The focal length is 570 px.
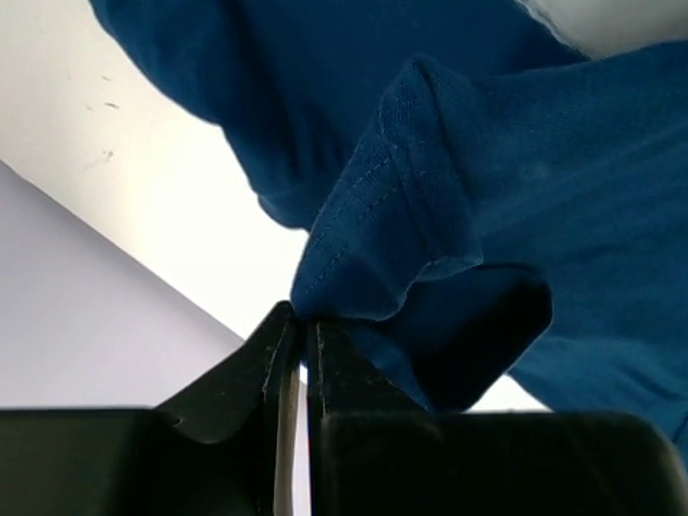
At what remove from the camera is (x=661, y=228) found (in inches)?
7.20

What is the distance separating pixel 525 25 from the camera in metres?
0.169

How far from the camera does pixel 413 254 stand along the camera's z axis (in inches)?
5.43

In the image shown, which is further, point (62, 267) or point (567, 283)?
point (62, 267)

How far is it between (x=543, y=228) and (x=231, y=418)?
14.0 cm

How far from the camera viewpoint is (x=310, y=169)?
236 millimetres

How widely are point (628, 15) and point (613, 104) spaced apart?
0.106ft

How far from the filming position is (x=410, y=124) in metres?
0.134

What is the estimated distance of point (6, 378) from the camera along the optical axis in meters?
0.436

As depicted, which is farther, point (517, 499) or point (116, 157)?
point (116, 157)

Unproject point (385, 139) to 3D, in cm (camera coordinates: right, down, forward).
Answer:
(1.0, -2.8, 13.4)

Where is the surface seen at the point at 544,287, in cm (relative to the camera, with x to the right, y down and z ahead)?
(7.1, 1.0, 20.2)

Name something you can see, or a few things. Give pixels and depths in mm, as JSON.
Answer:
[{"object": "shirt", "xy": [367, 235], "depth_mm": 131}]

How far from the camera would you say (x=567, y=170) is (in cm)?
15.0

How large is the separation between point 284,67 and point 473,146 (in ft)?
0.369

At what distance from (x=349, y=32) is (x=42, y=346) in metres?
0.387

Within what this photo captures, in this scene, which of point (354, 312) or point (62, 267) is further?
point (62, 267)

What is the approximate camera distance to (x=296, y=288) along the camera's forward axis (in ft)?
0.441
